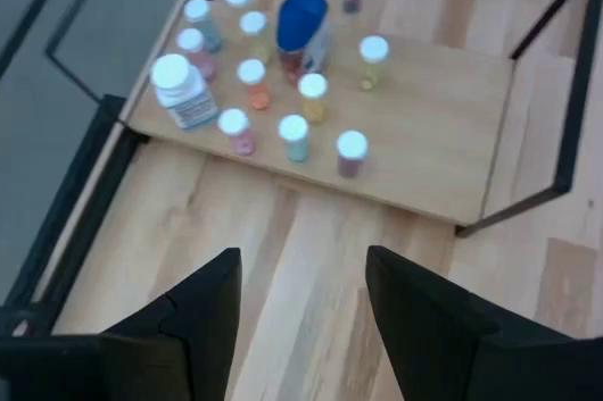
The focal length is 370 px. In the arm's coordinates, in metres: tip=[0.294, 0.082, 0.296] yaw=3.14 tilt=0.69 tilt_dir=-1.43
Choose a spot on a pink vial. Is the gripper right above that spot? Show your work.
Pink vial: at (191, 39)
Going straight down, the gripper lands at: (314, 311)
Gap right in the picture ~ -0.116 m
Gap up in the picture ~ 0.273 m
Picture right, in the arm's axes = (cos(yaw), sin(yaw)) = (cos(3.14), sin(3.14)) = (-1.000, 0.002)
Picture up, in the arm's axes = (-sin(yaw), cos(yaw)) = (-0.002, -1.000)
Move = gap right * picture right + gap up * picture up = -0.116 * (-1.000, 0.002) + 0.273 * (-0.002, -1.000) = (0.115, -0.273) m
Target = tip + move = (0.294, 0.082) + (0.115, -0.273) = (0.409, -0.191) m
Length of the move = sqrt(0.115**2 + (-0.273)**2) = 0.296 m
Lined up (within 0.02 m)? 0.296 >= 0.02, so no
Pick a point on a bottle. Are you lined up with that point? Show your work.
Bottle: at (183, 94)
Going straight down, the gripper lands at: (314, 311)
Gap right in the picture ~ -0.119 m
Gap up in the picture ~ 0.204 m
Picture right, in the arm's axes = (cos(yaw), sin(yaw)) = (cos(3.14), sin(3.14)) = (-1.000, 0.002)
Picture up, in the arm's axes = (-sin(yaw), cos(yaw)) = (-0.002, -1.000)
Move = gap right * picture right + gap up * picture up = -0.119 * (-1.000, 0.002) + 0.204 * (-0.002, -1.000) = (0.119, -0.204) m
Target = tip + move = (0.294, 0.082) + (0.119, -0.204) = (0.413, -0.122) m
Length of the move = sqrt(0.119**2 + (-0.204)**2) = 0.236 m
Lined up (within 0.02 m)? 0.236 >= 0.02, so no
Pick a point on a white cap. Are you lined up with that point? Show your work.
White cap: at (373, 44)
Going straight down, the gripper lands at: (314, 311)
Gap right in the picture ~ 0.069 m
Gap up in the picture ~ 0.244 m
Picture right, in the arm's axes = (cos(yaw), sin(yaw)) = (cos(3.14), sin(3.14)) = (-1.000, 0.002)
Picture up, in the arm's axes = (-sin(yaw), cos(yaw)) = (-0.002, -1.000)
Move = gap right * picture right + gap up * picture up = 0.069 * (-1.000, 0.002) + 0.244 * (-0.002, -1.000) = (-0.069, -0.244) m
Target = tip + move = (0.294, 0.082) + (-0.069, -0.244) = (0.225, -0.162) m
Length of the move = sqrt((-0.069)**2 + (-0.244)**2) = 0.254 m
Lined up (within 0.02 m)? 0.254 >= 0.02, so no
